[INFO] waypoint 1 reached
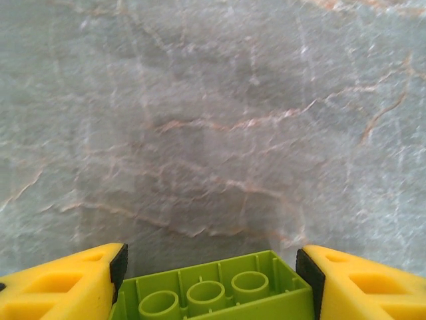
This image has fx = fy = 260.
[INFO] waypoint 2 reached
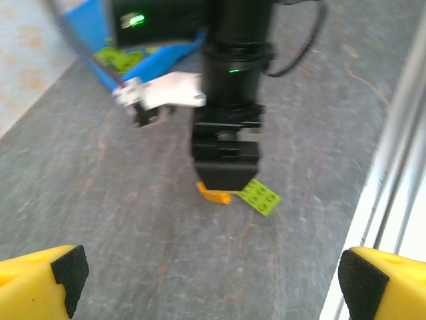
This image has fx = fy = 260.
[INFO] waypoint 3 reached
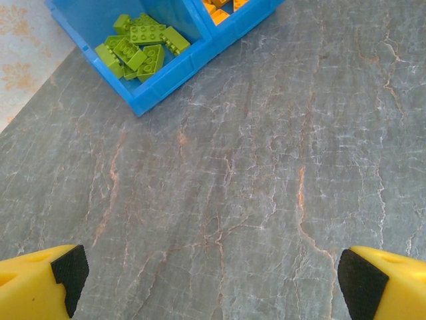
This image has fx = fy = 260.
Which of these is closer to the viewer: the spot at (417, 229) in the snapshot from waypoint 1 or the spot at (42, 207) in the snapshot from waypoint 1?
The spot at (42, 207) in the snapshot from waypoint 1

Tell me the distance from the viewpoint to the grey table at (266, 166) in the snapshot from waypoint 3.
32.8 centimetres

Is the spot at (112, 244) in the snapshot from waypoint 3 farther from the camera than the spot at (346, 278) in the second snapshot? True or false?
True

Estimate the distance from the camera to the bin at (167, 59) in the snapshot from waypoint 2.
49.7 centimetres

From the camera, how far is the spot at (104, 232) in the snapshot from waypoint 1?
9.9 centimetres

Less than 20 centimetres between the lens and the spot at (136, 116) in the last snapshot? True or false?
False

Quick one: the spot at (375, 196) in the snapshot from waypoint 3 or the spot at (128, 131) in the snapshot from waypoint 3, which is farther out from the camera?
The spot at (128, 131) in the snapshot from waypoint 3

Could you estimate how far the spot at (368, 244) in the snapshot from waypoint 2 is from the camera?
29.4 centimetres

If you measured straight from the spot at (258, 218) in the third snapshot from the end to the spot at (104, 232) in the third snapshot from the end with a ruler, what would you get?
6.1 centimetres

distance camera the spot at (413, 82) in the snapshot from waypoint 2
37.8 centimetres

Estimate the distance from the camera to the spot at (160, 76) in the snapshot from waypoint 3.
36.1 centimetres

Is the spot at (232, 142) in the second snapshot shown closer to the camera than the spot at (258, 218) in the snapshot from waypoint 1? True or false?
False

